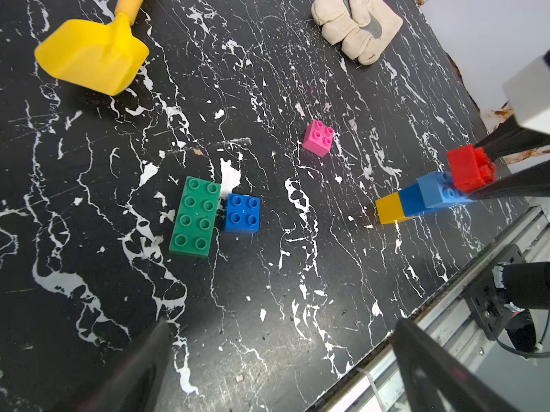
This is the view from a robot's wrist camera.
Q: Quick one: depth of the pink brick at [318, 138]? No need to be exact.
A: About 28 centimetres.
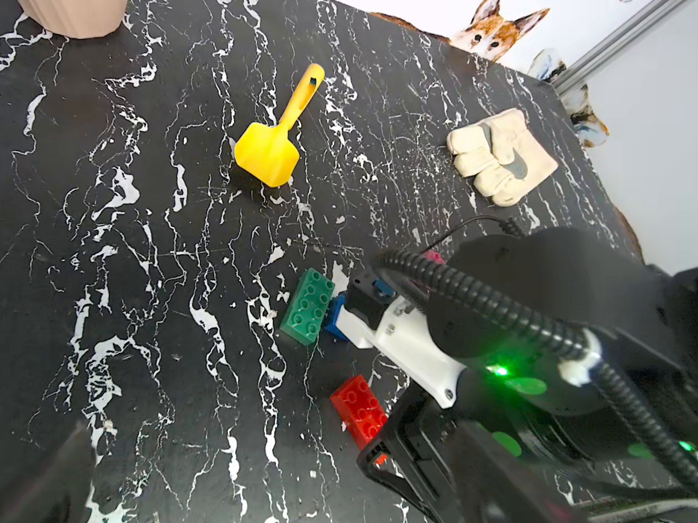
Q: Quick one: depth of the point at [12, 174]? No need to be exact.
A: About 26 centimetres.
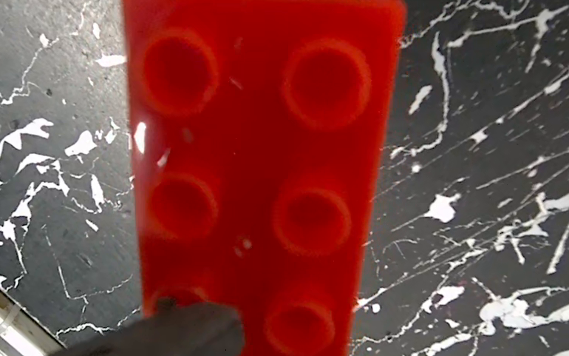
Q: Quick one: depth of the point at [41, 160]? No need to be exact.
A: About 20 centimetres.
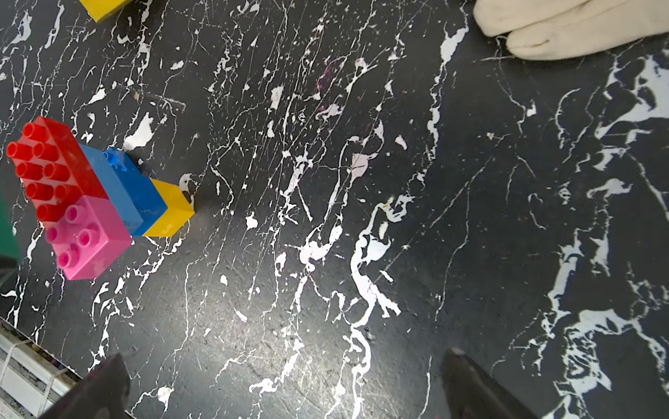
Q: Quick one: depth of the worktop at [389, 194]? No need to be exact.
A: About 25 centimetres.
